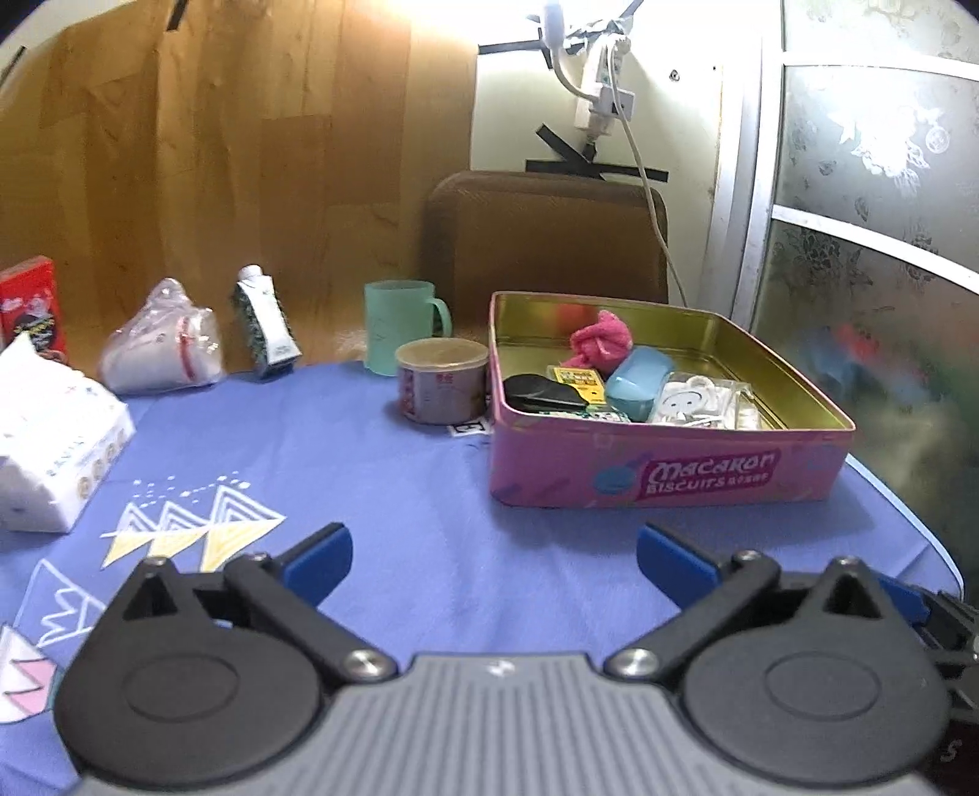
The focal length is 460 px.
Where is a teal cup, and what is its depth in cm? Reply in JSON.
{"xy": [399, 313], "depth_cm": 46.3}
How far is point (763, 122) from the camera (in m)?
0.521
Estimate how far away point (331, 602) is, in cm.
21.9
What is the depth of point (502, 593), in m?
0.236
